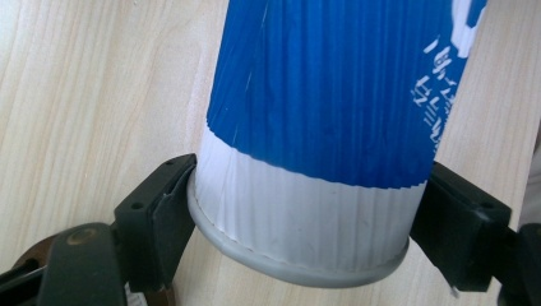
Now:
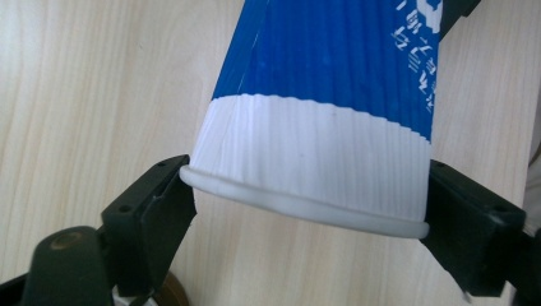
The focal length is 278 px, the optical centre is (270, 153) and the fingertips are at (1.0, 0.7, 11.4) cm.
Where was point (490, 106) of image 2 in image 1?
[499, 94]
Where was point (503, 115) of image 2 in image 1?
[511, 104]
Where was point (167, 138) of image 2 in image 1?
[158, 106]
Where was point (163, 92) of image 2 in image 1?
[157, 55]
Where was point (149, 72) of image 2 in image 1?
[143, 32]
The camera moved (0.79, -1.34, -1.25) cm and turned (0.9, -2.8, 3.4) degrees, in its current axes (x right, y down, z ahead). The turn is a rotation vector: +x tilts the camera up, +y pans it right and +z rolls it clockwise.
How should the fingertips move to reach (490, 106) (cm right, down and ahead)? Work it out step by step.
Match in image 1: (499, 94)
Lens distortion: small
Corrected for the turn = (499, 94) rotated by (-0.9, 2.8, -3.4) degrees = (518, 82)
Disparity in x = 518 − 490 = 28 px
Pixels from centre = 518 − 270 = 248 px
Depth = (focal length × move right − pixels from centre × move ahead) ÷ disparity = (278 × 0.79 − 248 × (-1.25)) ÷ 28 = (219.62 − (-310)) ÷ 28 = 529.62 ÷ 28 = 18.9 cm
Right of the camera = (x − centre x) × depth ÷ focal length = (490 − 270) × 18.9 ÷ 278 = 15.0 cm
Down from the camera = (y − centre y) × depth ÷ focal length = (106 − 153) × 18.9 ÷ 278 = -3.2 cm
From the fingertips = (right, down, depth) − fingertips = (15.0, -3.2, 18.9) − (1.0, 0.7, 11.4) = (14.0, -3.9, 7.5) cm
Between the fingers? no
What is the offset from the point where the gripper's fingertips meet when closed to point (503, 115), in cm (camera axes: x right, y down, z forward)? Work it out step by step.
Match in image 1: (511, 104)
Lens distortion: small
Corrected for the turn = (511, 104) rotated by (-0.9, 2.8, -3.4) degrees = (532, 91)
Disparity in x = 532 − 503 = 29 px
Pixels from centre = 532 − 270 = 262 px
Depth = (focal length × move right − pixels from centre × move ahead) ÷ disparity = (278 × 0.79 − 262 × (-1.25)) ÷ 29 = (219.62 − (-327.5)) ÷ 29 = 547.12 ÷ 29 = 18.9 cm
Right of the camera ≈ 16.0 cm
Down from the camera ≈ -2.6 cm
From the fingertips = (right, down, depth) − fingertips = (16.0, -2.6, 18.9) − (1.0, 0.7, 11.4) = (15.0, -3.3, 7.5) cm
Between the fingers? no
